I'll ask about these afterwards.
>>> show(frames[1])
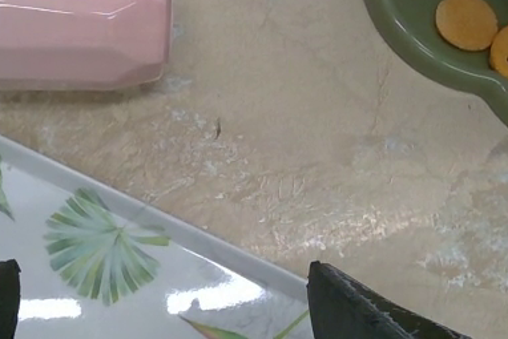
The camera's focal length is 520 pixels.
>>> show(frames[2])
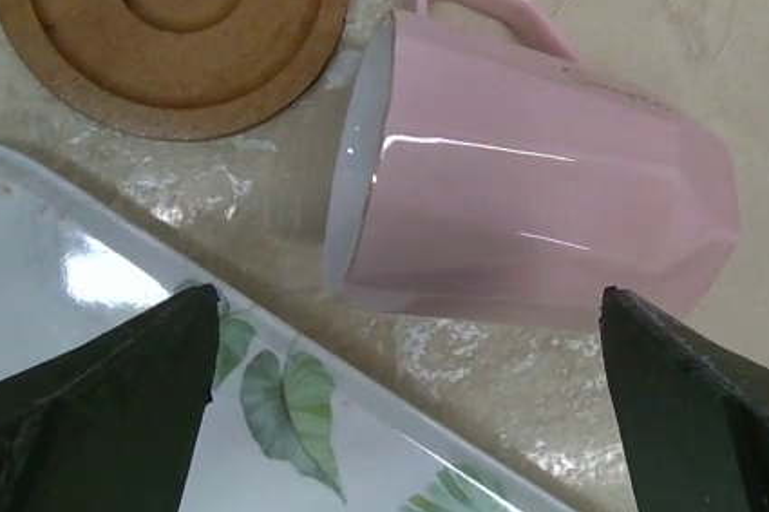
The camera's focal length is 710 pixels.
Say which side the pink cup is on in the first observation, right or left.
left

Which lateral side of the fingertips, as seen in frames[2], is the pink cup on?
right

